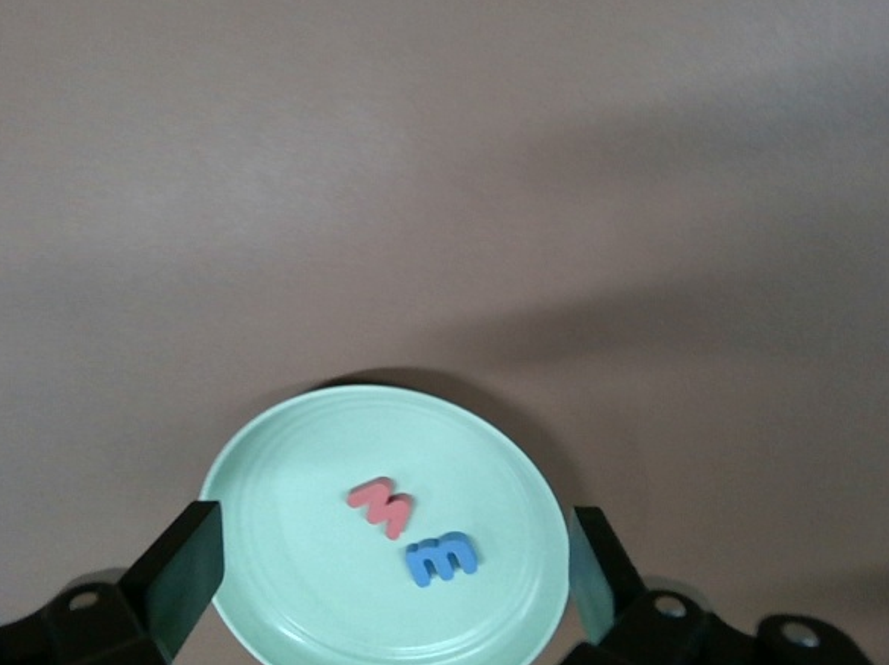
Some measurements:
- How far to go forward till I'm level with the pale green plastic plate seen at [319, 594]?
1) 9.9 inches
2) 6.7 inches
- 2) 6.7 inches
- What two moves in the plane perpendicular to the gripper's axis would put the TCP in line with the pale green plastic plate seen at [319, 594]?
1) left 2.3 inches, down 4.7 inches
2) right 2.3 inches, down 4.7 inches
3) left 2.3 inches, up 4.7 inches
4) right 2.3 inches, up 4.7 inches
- 1) left 2.3 inches, down 4.7 inches
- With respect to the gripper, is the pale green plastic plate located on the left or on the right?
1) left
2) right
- 1) left
